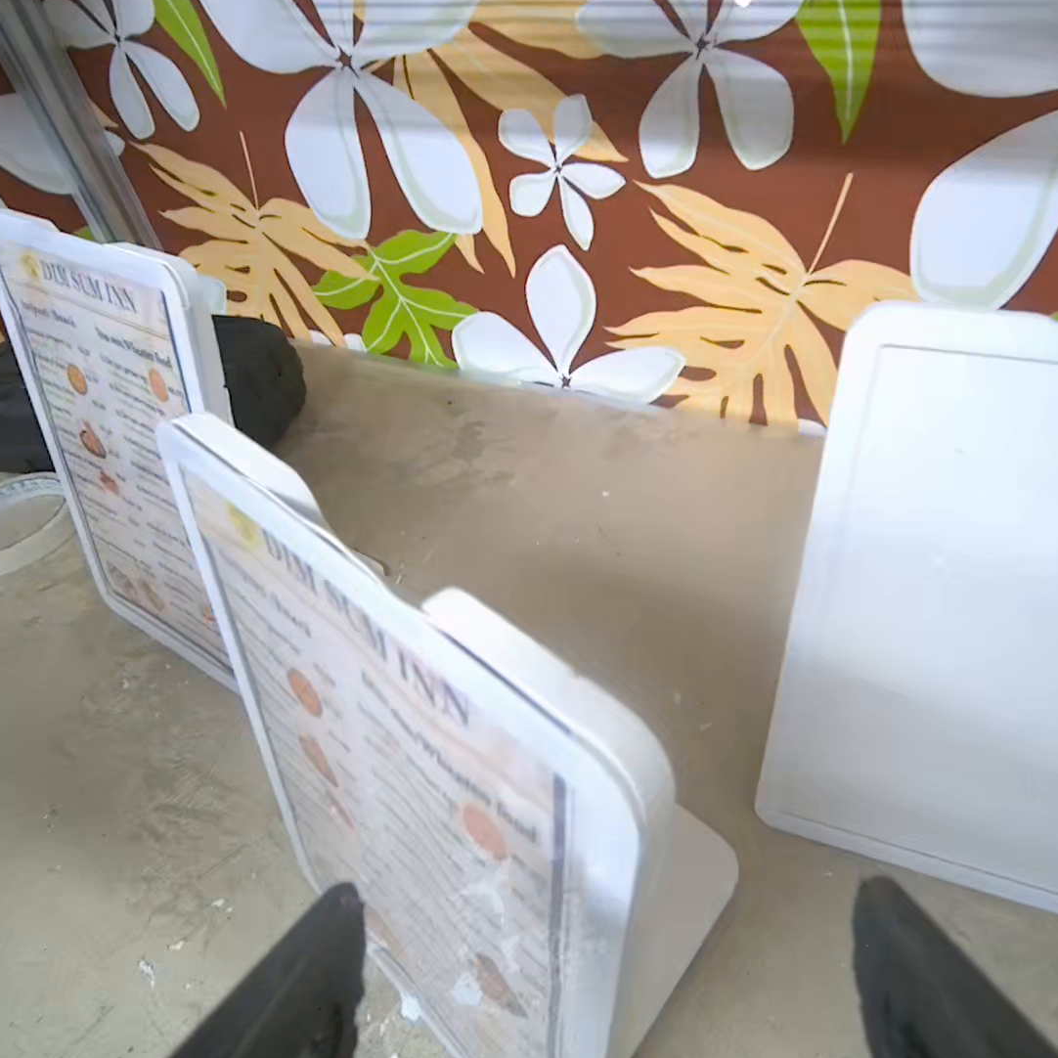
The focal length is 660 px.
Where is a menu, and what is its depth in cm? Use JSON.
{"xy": [92, 318], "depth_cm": 30.0}
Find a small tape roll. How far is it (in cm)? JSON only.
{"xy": [0, 498], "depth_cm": 50.0}
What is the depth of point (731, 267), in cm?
48.2
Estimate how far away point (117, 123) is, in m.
0.611
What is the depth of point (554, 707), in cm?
10.8
